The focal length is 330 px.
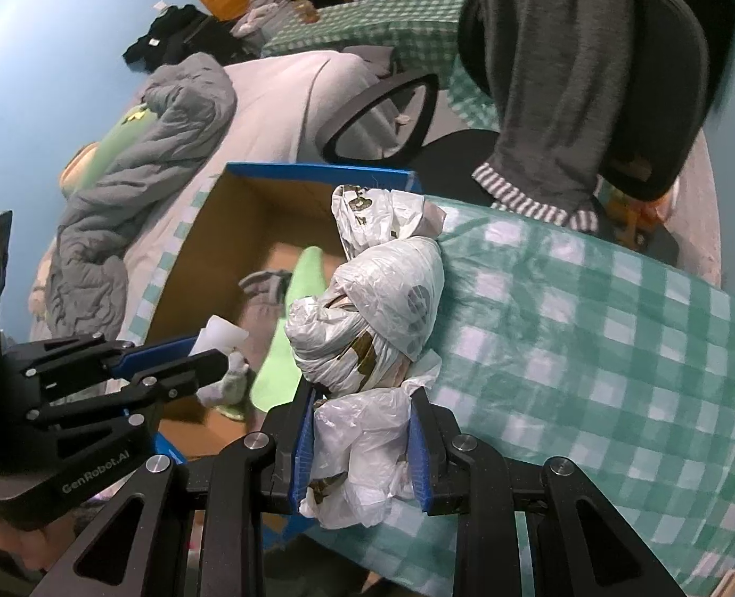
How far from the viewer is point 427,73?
541mm

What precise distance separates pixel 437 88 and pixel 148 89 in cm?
110.5

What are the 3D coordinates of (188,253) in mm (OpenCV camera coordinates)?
(-194, -50, 319)

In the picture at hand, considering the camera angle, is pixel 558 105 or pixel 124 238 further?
pixel 124 238

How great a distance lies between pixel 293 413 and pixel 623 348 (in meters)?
0.302

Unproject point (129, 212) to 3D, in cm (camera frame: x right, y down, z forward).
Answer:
(-87.1, -31.6, 94.5)

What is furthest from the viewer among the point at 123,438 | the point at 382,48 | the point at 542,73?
the point at 382,48

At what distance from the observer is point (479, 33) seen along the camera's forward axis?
418 mm

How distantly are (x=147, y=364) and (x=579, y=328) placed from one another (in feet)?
1.104

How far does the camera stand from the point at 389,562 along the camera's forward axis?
245 mm

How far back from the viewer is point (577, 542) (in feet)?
0.132

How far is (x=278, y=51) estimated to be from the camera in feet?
4.494

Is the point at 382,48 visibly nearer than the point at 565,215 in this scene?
No

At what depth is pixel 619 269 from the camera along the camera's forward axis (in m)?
0.258

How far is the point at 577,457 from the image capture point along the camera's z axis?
8.88 inches

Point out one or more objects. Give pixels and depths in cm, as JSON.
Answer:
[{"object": "green-and-white checked tablecloth", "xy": [613, 326], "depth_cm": 24.7}]

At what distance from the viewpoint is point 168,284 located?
1.001 ft

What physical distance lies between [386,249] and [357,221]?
19 mm
